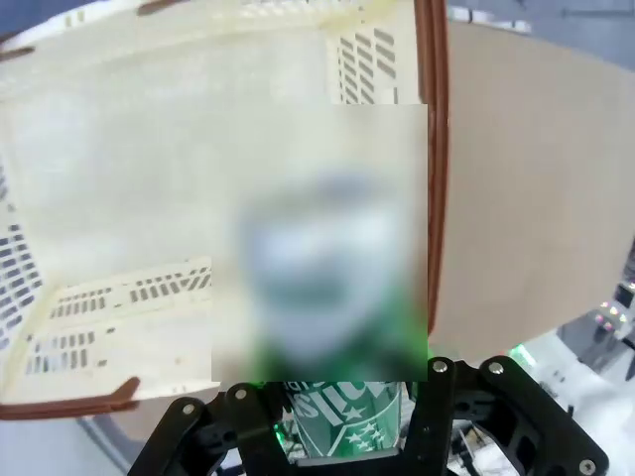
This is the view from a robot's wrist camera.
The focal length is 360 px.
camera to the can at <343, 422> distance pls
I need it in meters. The can at <343, 422> sits about 0.12 m away.
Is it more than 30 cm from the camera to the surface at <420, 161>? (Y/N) N.
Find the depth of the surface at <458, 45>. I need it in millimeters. Around 368 mm.
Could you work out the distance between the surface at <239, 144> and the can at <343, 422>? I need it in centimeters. Just about 30 cm.
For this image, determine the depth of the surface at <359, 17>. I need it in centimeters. It's roughly 23 cm from the lens.
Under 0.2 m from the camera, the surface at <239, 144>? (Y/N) N.
